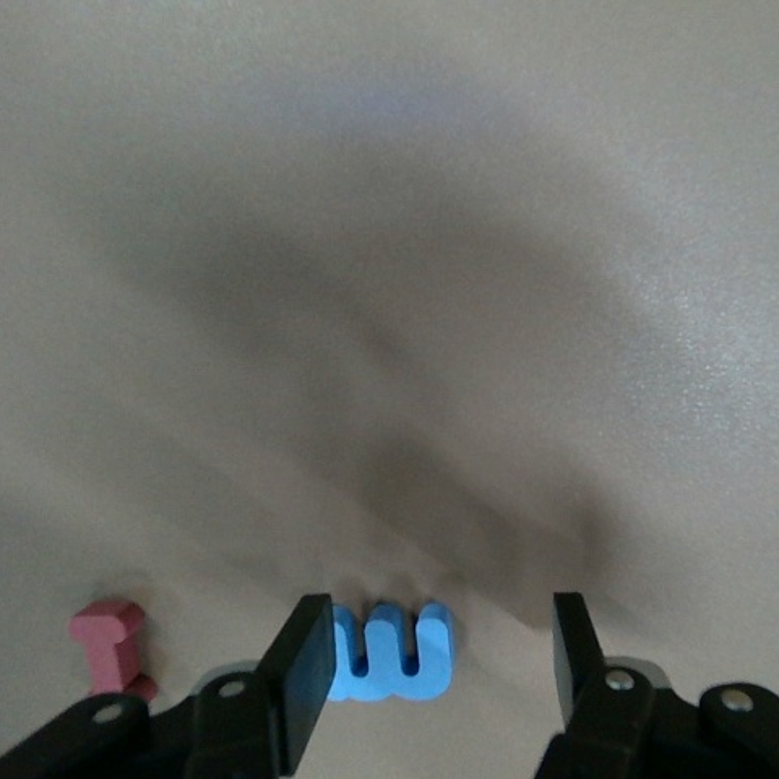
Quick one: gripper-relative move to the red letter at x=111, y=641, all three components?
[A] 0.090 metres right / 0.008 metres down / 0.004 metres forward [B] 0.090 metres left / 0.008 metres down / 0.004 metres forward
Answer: [B]
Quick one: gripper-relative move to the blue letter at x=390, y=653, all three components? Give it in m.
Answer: 0.014 metres left / 0.008 metres down / 0.002 metres back
